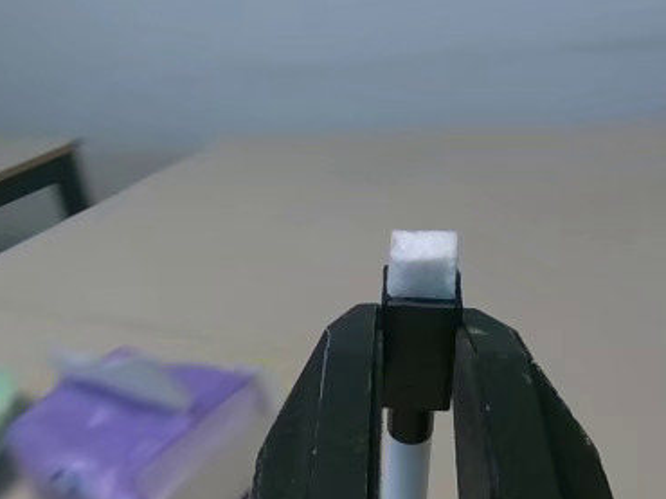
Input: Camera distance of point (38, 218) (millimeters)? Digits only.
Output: 2053
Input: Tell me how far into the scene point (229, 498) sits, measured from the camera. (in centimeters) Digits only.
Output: 38.5
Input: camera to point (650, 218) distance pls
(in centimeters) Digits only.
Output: 65.1
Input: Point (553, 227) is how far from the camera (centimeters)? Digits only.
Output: 66.7
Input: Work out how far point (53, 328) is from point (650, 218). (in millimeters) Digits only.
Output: 561
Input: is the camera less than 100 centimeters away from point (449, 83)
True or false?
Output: False.
